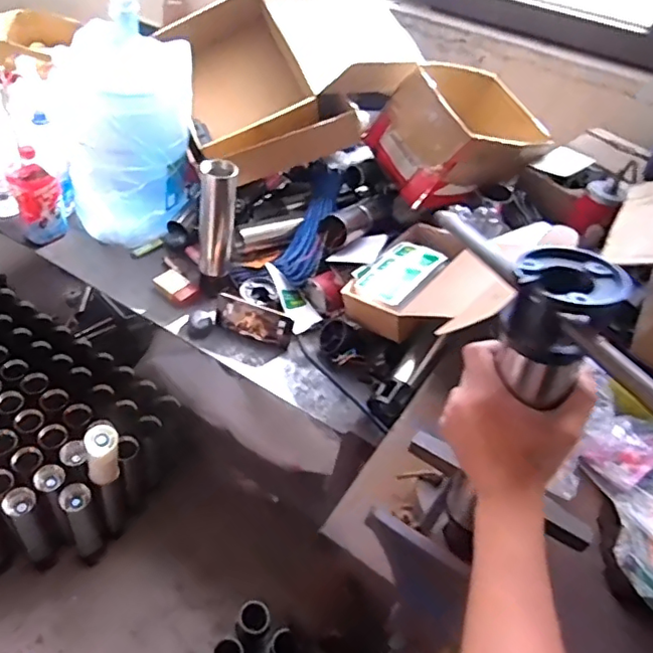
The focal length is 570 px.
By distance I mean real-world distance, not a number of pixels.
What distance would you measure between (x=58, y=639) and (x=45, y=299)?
1208mm

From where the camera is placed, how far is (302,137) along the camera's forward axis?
137.9 centimetres

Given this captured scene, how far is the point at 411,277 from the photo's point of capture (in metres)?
1.182

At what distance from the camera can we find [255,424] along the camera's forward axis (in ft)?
4.686

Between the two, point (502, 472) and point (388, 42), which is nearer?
point (502, 472)

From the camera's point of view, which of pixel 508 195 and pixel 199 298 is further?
pixel 508 195

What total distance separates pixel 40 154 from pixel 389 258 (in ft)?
2.723

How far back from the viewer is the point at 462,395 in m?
0.496

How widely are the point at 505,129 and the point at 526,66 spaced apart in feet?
0.975

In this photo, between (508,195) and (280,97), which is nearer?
(508,195)

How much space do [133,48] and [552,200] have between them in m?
0.975

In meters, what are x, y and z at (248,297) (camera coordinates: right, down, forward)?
(-0.162, -0.059, 1.150)

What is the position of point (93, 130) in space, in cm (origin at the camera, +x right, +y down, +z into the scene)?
(-50.5, -42.4, 118.2)

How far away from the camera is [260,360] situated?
3.730 ft

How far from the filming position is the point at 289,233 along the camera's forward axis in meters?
1.315

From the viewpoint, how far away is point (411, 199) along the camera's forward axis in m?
1.330

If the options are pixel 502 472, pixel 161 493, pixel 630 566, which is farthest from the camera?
pixel 161 493

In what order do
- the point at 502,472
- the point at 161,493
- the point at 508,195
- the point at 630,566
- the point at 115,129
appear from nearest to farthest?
1. the point at 502,472
2. the point at 630,566
3. the point at 115,129
4. the point at 508,195
5. the point at 161,493

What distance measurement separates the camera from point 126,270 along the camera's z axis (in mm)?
1261

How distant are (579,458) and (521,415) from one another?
0.521m

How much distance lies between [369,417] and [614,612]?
45.3 centimetres

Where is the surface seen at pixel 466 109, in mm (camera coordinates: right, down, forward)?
(328, -523, 1436)

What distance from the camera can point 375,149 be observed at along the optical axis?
1329 mm
